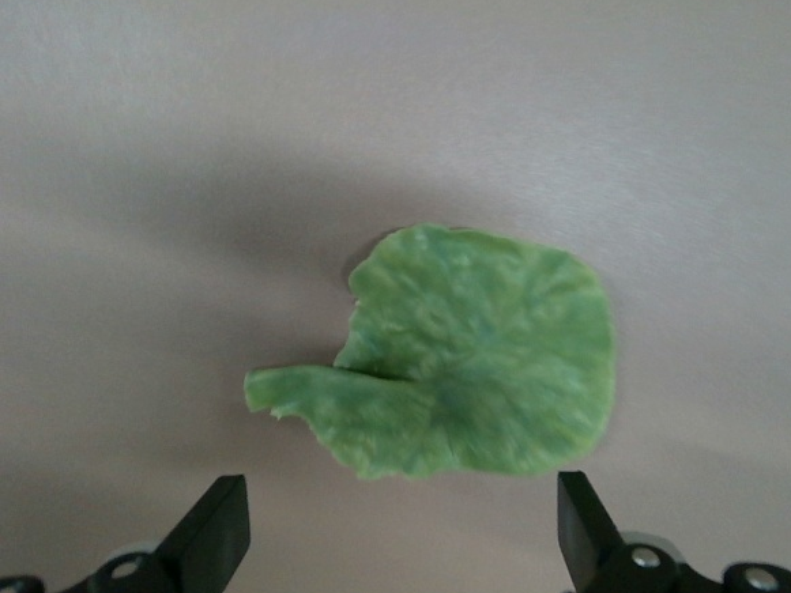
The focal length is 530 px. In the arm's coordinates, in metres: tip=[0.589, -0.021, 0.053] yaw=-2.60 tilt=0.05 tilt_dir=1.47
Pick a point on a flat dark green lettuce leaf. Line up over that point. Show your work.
Flat dark green lettuce leaf: at (456, 358)
Spot straight below the gripper: (414, 417)
Error right in the image ≈ 0.018 m
Error up in the image ≈ 0.023 m
Image right, in the arm's axes = (cos(yaw), sin(yaw)) = (cos(-2.60), sin(-2.60)) = (-0.857, -0.516)
Image up, in the arm's axes = (-sin(yaw), cos(yaw)) = (0.516, -0.857)
Move = error right × image right + error up × image up = 0.018 × (-0.857, -0.516) + 0.023 × (0.516, -0.857) = (-0.004, -0.029) m
Target = tip + move = (0.589, -0.021) + (-0.004, -0.029) = (0.585, -0.050) m
Distance to move = √((-0.004)² + (-0.029)²) = 0.029 m
Lined up before moving (within 0.02 m)? 0.029 ≥ 0.02, so no
